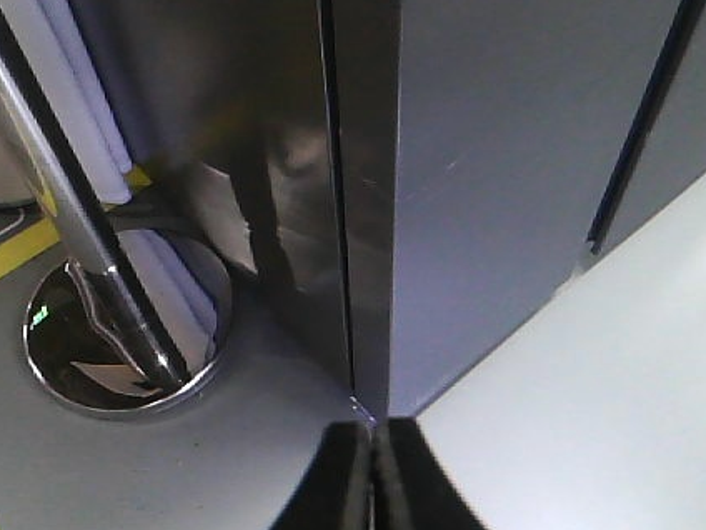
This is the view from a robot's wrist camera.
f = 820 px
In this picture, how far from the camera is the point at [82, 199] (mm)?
~983 millimeters
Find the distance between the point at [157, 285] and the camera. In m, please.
~1.264 meters
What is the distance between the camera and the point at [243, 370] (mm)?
~1215 millimeters
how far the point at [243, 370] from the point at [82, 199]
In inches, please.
~14.3 inches
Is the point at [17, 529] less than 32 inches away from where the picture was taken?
No
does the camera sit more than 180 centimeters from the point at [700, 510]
No
